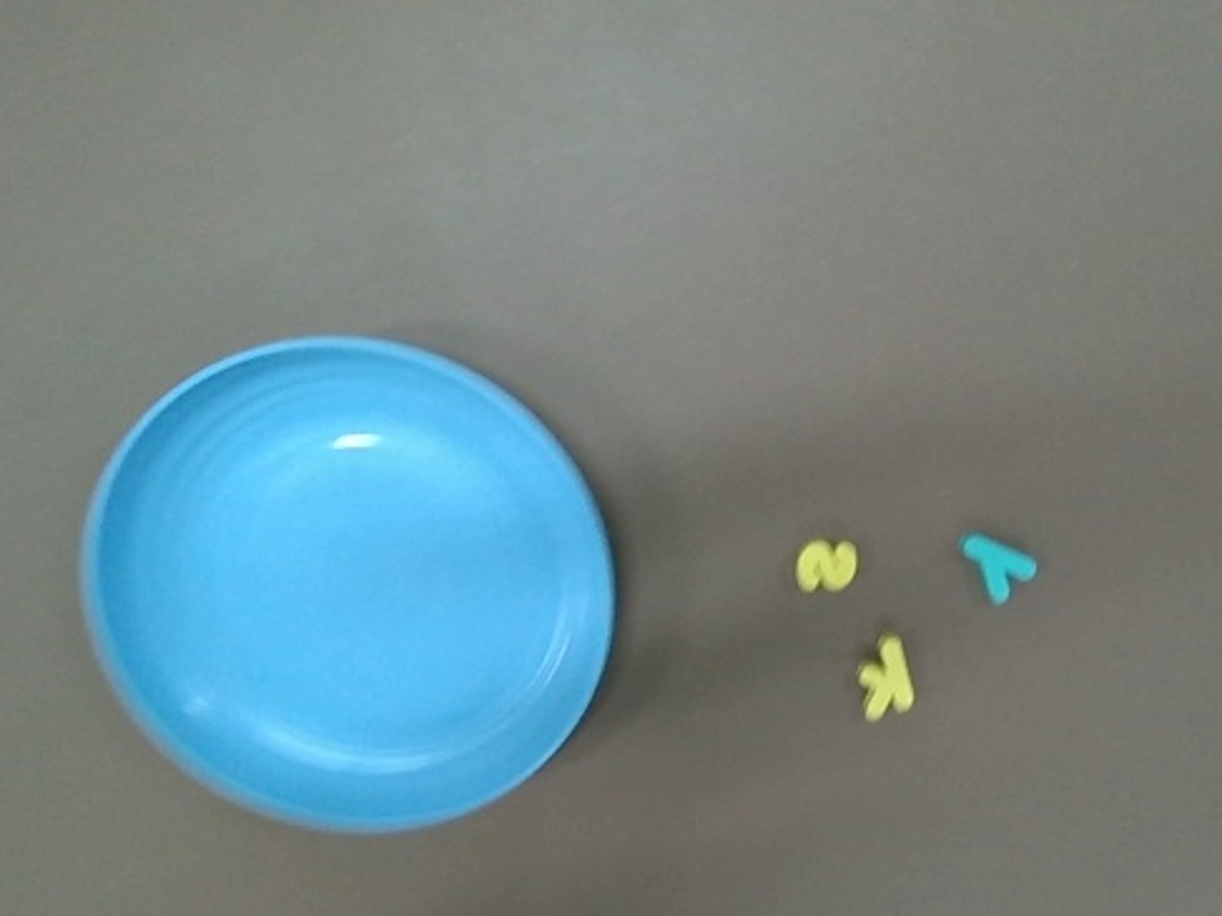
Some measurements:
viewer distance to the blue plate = 0.391 m
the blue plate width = 0.197 m
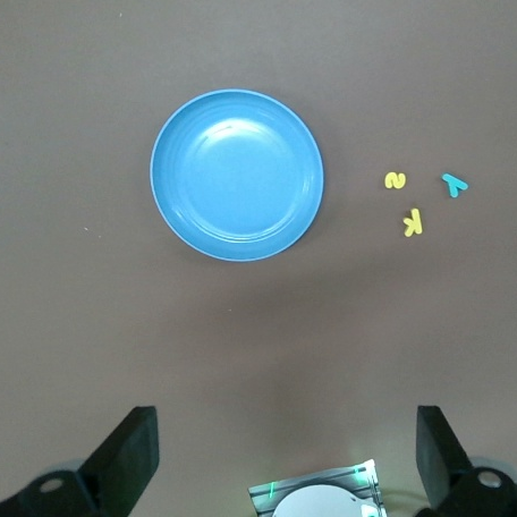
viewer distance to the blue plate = 0.517 m
